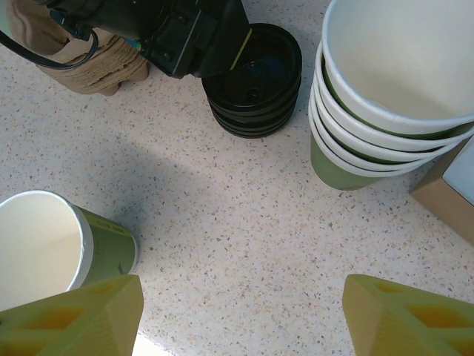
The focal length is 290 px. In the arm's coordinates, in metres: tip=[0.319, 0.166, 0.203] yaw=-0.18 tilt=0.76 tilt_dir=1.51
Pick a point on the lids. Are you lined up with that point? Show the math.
Lids: pixel (255, 74)
Going straight down, the gripper lands at: (266, 274)
Offset right in the image ≈ 0.000 m
Offset up in the image ≈ 0.187 m
Image right, in the arm's axes = (cos(yaw), sin(yaw)) = (cos(-0.18), sin(-0.18)) = (0.984, -0.179)
Image up, in the arm's axes = (-sin(yaw), cos(yaw)) = (0.179, 0.984)
Move = offset right × image right + offset up × image up = 0.000 × (0.984, -0.179) + 0.187 × (0.179, 0.984) = (0.033, 0.184) m
New position = tip + move = (0.319, 0.166) + (0.033, 0.184) = (0.352, 0.350) m
Distance to move = √(0.033² + 0.184²) = 0.187 m
Lined up (within 0.02 m)? 0.187 ≥ 0.02, so no
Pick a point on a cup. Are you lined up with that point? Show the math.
Cup: pixel (52, 237)
Going straight down, the gripper lands at: (266, 274)
Offset right in the image ≈ -0.185 m
Offset up in the image ≈ 0.033 m
Image right, in the arm's axes = (cos(yaw), sin(yaw)) = (cos(-0.18), sin(-0.18)) = (0.984, -0.179)
Image up, in the arm's axes = (-sin(yaw), cos(yaw)) = (0.179, 0.984)
Move = offset right × image right + offset up × image up = -0.185 × (0.984, -0.179) + 0.033 × (0.179, 0.984) = (-0.176, 0.066) m
New position = tip + move = (0.319, 0.166) + (-0.176, 0.066) = (0.143, 0.232) m
Distance to move = √((-0.176)² + 0.066²) = 0.188 m
Lined up (within 0.02 m)? 0.188 ≥ 0.02, so no
